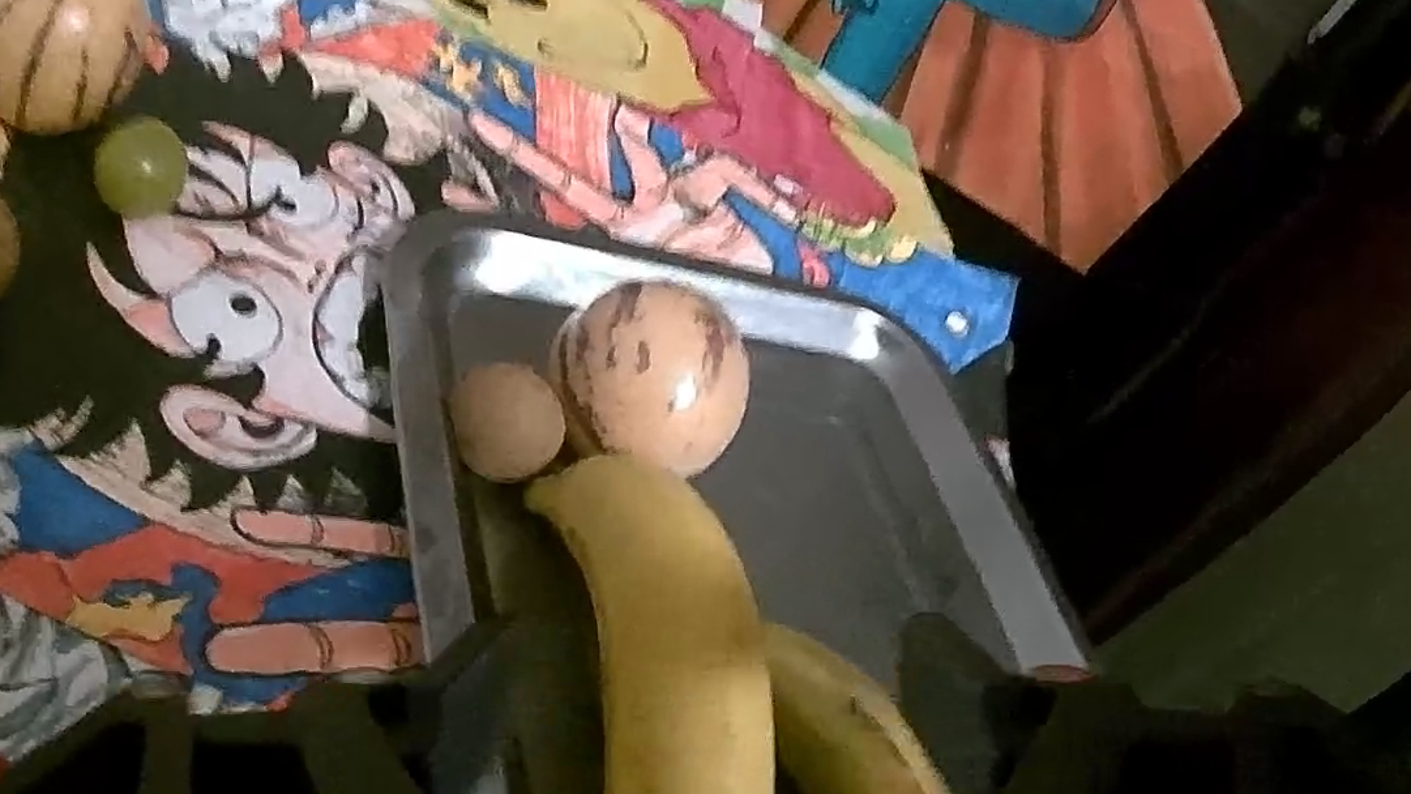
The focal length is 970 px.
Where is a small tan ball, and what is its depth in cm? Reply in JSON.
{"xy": [507, 419], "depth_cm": 22.1}
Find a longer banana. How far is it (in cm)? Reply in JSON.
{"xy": [676, 669], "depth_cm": 17.6}
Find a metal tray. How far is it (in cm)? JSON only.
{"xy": [909, 487], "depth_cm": 31.7}
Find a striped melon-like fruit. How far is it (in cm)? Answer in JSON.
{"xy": [58, 38], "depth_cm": 19.3}
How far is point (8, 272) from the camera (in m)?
0.170
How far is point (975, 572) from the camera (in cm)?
30.4
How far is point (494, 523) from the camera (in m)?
0.222
